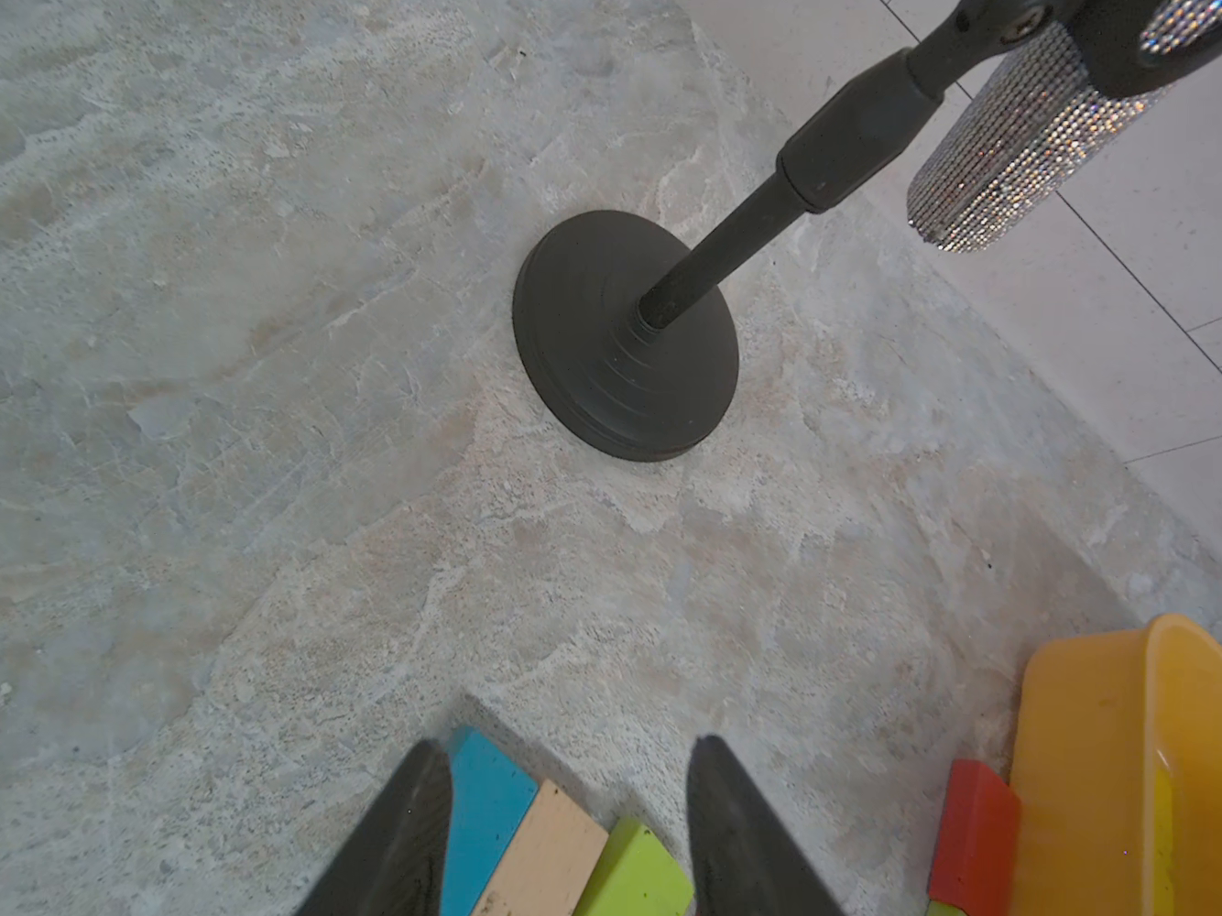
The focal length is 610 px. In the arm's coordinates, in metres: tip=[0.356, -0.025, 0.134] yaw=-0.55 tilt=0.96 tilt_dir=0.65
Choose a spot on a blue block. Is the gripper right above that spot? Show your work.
Blue block: pixel (490, 788)
Spot straight below the gripper: (400, 723)
Offset right in the image ≈ 0.026 m
Offset up in the image ≈ -0.017 m
Image right, in the arm's axes = (cos(yaw), sin(yaw)) = (cos(-0.55), sin(-0.55)) = (0.853, -0.523)
Image up, in the arm's axes = (-sin(yaw), cos(yaw)) = (0.523, 0.853)
Move = offset right · image right + offset up · image up = 0.026 · (0.853, -0.523) + (-0.017) · (0.523, 0.853) = (0.013, -0.028) m
New position = tip + move = (0.356, -0.025) + (0.013, -0.028) = (0.369, -0.053) m
Length of the move = √(0.013² + (-0.028)²) = 0.031 m
Lined up (within 0.02 m)? 0.031 ≥ 0.02, so no
